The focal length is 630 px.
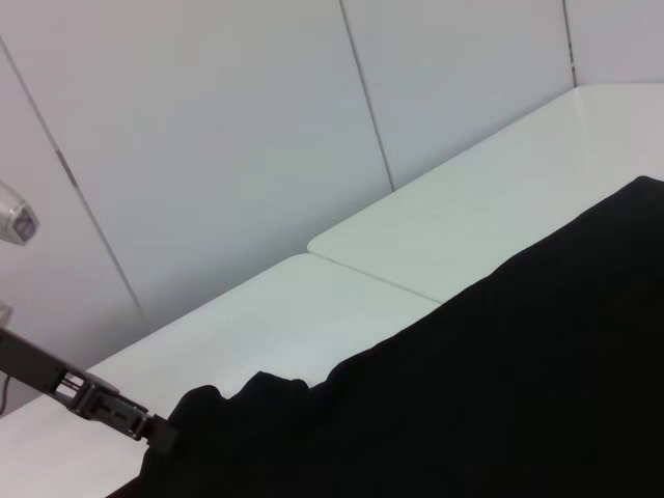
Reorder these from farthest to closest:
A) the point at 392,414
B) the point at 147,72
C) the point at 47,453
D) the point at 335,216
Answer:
the point at 335,216 > the point at 147,72 > the point at 47,453 > the point at 392,414

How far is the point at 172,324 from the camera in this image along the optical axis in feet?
2.438

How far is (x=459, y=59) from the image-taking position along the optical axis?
0.907 meters

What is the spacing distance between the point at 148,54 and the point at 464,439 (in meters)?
0.534

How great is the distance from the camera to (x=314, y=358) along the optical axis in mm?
584

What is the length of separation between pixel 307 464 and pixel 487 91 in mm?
677

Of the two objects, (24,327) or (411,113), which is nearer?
(24,327)

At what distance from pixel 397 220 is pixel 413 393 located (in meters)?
0.350

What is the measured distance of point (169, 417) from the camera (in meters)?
0.556

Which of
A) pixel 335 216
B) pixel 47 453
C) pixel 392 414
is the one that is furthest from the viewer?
pixel 335 216

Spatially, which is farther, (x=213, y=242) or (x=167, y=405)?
(x=213, y=242)

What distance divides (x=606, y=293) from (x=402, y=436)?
0.217 metres

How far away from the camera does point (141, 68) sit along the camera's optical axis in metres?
0.707

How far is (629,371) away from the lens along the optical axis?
44.1 centimetres

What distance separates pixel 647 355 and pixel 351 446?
22.1 centimetres

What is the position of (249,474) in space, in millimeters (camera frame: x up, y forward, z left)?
(-164, 463, 65)

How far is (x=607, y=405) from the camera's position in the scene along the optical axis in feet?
1.380

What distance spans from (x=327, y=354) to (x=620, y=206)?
337mm

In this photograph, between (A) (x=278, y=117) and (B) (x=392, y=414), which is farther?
(A) (x=278, y=117)

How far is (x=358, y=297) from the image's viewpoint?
2.166 ft

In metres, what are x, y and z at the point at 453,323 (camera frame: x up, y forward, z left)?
(-0.064, 0.557, -0.103)

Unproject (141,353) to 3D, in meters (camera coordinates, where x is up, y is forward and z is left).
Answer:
(-0.114, 0.703, 0.218)

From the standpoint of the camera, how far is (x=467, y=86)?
36.51 inches
